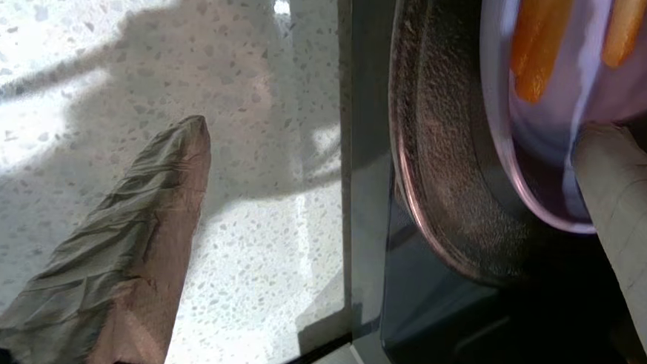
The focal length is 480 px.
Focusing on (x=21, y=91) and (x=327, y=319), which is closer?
(x=21, y=91)

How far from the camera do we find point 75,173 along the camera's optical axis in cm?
18.6

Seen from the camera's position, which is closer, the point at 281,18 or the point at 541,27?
the point at 541,27

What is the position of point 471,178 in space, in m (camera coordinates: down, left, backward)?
(-0.001, -0.051, -0.162)

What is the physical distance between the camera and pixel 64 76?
6.45 inches

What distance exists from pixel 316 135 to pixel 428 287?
8.8cm

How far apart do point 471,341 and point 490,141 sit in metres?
0.126

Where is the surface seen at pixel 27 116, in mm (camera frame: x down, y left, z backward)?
(-22, 99, -167)

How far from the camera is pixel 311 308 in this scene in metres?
0.301

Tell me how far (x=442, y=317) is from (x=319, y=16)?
15.9cm

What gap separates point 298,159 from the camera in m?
0.230

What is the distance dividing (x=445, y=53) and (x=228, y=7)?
0.286ft

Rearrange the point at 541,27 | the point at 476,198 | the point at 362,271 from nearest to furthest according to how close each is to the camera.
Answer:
1. the point at 541,27
2. the point at 476,198
3. the point at 362,271

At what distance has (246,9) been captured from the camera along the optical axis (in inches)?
6.94

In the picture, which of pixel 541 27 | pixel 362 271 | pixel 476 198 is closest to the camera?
pixel 541 27

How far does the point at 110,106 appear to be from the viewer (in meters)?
0.176

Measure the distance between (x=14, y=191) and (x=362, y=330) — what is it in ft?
0.574

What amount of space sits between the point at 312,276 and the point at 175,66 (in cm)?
15.2

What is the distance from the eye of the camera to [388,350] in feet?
0.790

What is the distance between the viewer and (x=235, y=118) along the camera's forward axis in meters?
0.202

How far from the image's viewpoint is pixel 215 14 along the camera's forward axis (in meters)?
0.173

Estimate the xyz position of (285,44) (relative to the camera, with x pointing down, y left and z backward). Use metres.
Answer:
(-0.055, 0.015, -0.192)
